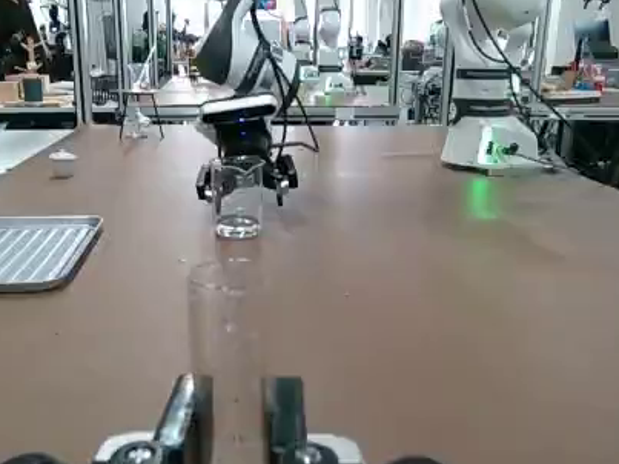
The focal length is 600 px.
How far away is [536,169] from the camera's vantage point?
128.9 cm

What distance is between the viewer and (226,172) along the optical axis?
781 mm

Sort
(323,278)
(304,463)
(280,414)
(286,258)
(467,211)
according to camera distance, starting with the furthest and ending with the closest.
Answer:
(467,211)
(286,258)
(323,278)
(280,414)
(304,463)

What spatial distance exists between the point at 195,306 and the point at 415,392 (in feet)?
1.15

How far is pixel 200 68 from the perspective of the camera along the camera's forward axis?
91.7 cm

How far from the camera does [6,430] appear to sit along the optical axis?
1.285 ft

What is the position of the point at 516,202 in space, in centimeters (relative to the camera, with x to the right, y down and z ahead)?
(34.7, -5.1, 102.1)

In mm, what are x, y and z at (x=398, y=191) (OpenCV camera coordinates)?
(157, -73, 1075)

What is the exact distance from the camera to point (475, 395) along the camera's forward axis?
0.46 metres

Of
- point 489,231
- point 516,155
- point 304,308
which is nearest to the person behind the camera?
point 304,308

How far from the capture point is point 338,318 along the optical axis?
22.65 inches

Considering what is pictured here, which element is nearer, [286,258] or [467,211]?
[286,258]

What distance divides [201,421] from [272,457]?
0.03 metres

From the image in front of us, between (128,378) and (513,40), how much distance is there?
1.09 m

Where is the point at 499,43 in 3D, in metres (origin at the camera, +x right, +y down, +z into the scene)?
(0.385, -0.382, 1.219)

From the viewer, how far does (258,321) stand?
13.9 centimetres

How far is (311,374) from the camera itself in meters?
0.48

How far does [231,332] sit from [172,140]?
1.52m

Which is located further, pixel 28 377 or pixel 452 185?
pixel 452 185

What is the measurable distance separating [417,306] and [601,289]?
0.22 meters

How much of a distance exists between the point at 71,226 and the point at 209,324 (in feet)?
2.46

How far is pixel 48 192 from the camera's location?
1.02 m

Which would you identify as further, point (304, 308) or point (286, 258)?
point (286, 258)
